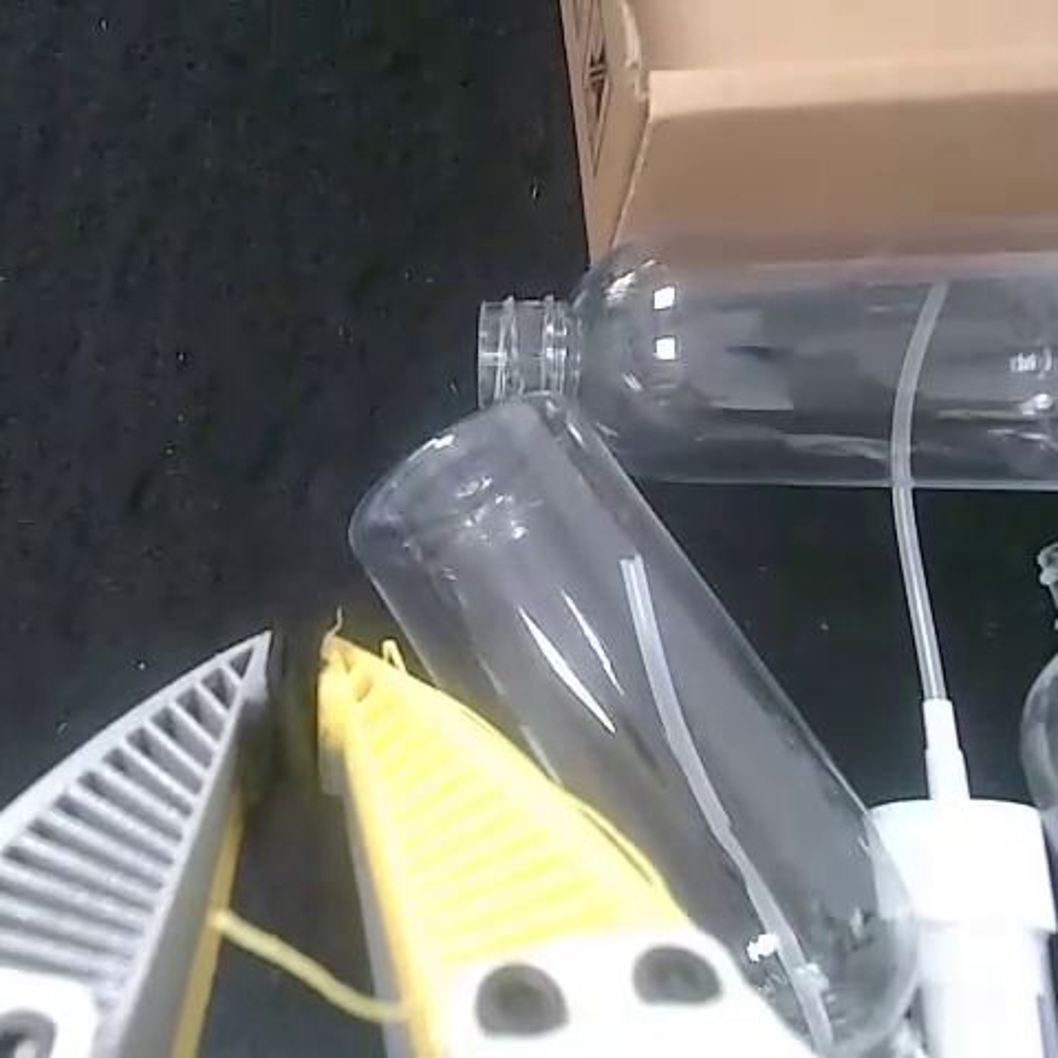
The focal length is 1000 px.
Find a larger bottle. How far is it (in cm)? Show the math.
Position in the image: (710, 373)
Endpoints: (793, 481), (796, 267)
Span in pixels = √((796 − 793)² + (481 − 267)²) = 214 px
Physical span ≈ 3.4 cm
Distance = focal length × physical span ÷ span in pixels = 1000 × 3.4 ÷ 214 = 15.9 cm
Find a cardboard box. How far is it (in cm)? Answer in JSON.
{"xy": [785, 126], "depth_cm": 14.8}
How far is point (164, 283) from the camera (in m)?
0.21
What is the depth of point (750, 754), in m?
0.13
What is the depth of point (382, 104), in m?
0.22
